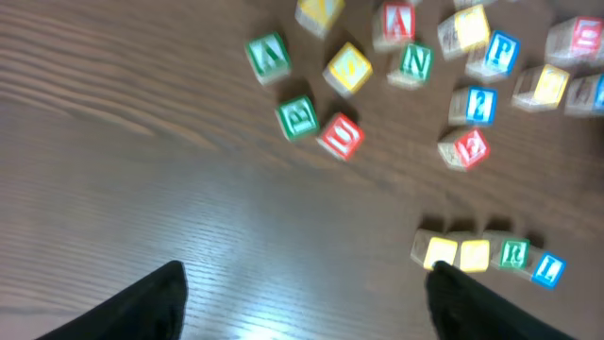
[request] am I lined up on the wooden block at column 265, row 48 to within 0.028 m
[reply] no
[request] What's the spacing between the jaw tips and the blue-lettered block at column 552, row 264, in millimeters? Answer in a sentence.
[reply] From the end effector fingertips to the blue-lettered block at column 552, row 264 it is 349 mm.
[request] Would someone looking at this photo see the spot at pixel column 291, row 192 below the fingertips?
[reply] No.
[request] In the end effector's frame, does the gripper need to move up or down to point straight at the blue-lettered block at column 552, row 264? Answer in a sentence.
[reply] In the tool frame, the vertical direction toward the blue-lettered block at column 552, row 264 is down.
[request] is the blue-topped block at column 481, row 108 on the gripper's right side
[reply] yes
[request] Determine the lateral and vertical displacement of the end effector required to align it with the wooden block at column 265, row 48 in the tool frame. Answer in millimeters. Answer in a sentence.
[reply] The alignment correction needed for the wooden block at column 265, row 48 in gripper coordinates is 33 mm to the left and 50 mm up.
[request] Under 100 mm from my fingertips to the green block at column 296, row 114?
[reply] no
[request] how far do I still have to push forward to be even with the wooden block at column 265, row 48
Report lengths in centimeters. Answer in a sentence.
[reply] The approach-axis offset between the TCP and the wooden block at column 265, row 48 is 21.3 cm.
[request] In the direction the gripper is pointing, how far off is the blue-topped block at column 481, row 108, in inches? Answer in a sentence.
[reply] Projected onto the approach axis, the distance from the fingertips to the blue-topped block at column 481, row 108 comes to 8.6 in.
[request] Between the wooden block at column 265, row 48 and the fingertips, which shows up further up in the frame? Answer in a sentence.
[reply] In the frame, the wooden block at column 265, row 48 appears further up.
